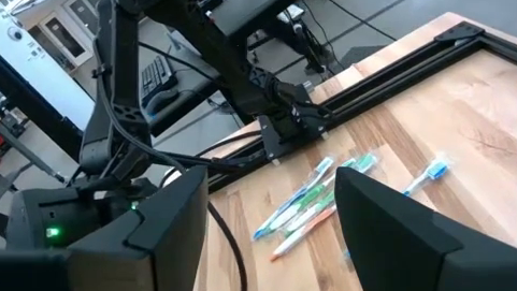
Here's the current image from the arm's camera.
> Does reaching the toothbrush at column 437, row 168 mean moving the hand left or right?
right
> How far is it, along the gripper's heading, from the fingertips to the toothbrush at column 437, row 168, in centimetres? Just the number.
32.0
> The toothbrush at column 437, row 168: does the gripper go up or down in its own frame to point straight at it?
down
